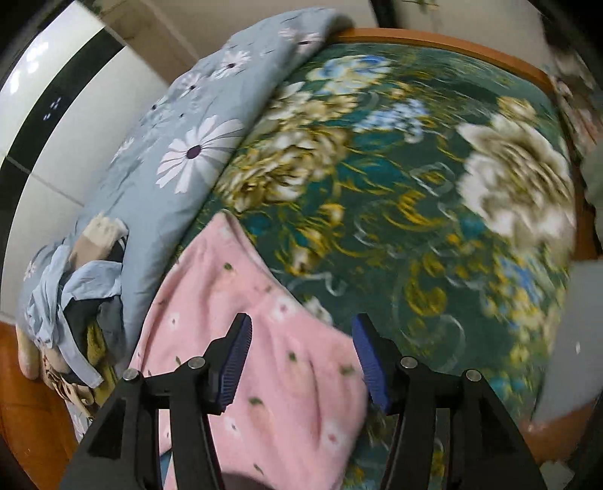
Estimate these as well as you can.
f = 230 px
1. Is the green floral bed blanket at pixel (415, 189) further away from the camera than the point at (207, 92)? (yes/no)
no
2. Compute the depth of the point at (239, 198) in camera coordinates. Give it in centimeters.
about 34.0 cm
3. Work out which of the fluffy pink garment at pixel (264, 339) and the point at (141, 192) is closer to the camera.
the fluffy pink garment at pixel (264, 339)
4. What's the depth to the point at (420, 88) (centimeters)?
about 27.4 cm
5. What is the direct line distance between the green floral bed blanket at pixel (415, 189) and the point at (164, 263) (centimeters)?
about 39.8 cm
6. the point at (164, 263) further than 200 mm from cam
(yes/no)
yes
